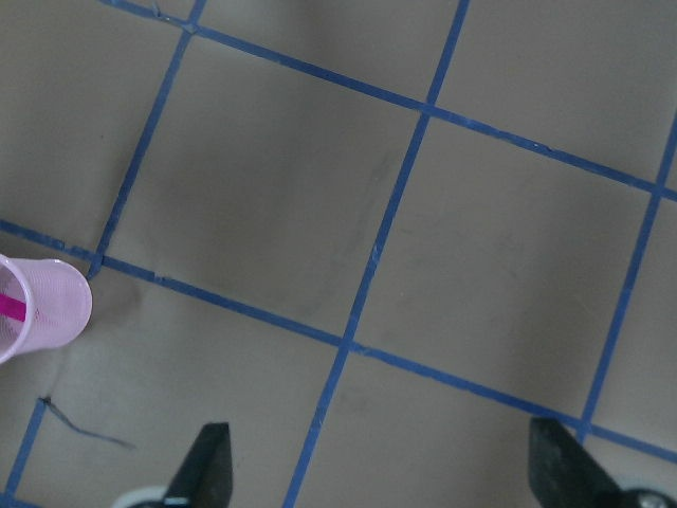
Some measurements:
[INFO] depth of the point at (x=552, y=120): 19 inches
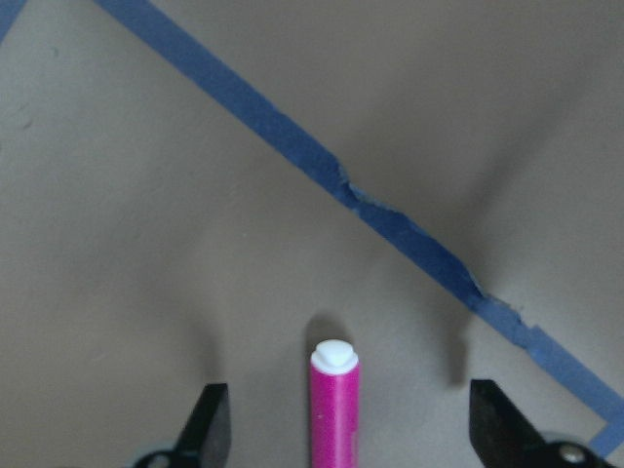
[INFO] depth of the point at (x=562, y=293): 6 inches
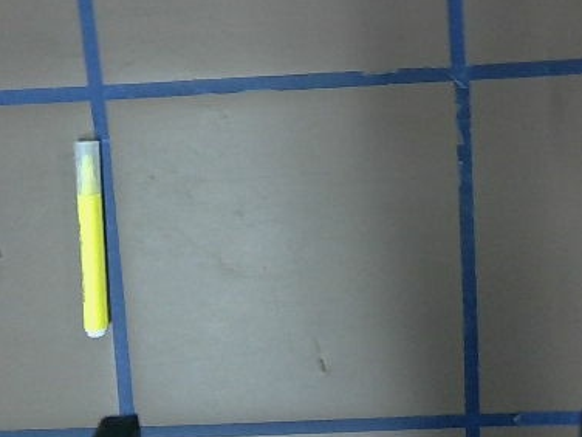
[INFO] depth of the point at (x=167, y=214): 19 inches
